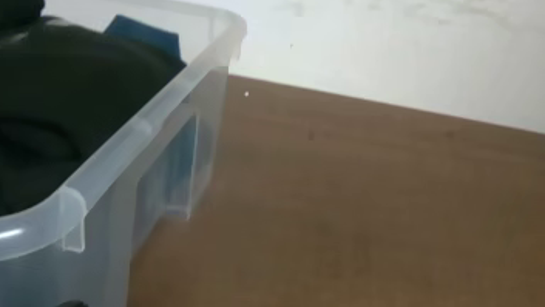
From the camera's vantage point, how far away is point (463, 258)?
37.8 cm

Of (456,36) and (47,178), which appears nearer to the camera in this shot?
(47,178)

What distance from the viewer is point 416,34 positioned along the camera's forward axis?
571 mm

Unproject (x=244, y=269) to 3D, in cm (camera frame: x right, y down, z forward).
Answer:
(-1.7, 7.9, 34.7)

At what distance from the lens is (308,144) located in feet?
1.665

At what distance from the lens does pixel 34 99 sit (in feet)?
0.756

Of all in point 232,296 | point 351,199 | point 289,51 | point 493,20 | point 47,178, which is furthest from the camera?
point 289,51

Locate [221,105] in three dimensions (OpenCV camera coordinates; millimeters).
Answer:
(-37, -37, 390)

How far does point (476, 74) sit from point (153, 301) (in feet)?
1.483

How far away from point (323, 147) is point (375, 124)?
0.093 m

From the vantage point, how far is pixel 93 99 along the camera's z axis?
25.0 centimetres

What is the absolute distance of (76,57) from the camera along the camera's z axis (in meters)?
0.264

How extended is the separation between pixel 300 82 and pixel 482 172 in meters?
0.249

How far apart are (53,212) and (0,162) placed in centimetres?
5.9

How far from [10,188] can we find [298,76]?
447 millimetres

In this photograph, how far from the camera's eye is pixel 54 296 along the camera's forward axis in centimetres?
21.0

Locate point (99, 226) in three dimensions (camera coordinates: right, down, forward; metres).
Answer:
(-0.073, 0.031, 0.226)

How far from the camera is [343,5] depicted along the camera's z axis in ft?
1.874

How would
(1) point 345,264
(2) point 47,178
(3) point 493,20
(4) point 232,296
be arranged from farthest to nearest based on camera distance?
1. (3) point 493,20
2. (1) point 345,264
3. (4) point 232,296
4. (2) point 47,178

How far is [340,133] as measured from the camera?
536mm

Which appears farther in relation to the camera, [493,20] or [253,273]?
[493,20]

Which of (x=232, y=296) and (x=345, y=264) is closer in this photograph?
(x=232, y=296)

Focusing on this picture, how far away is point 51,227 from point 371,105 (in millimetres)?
482
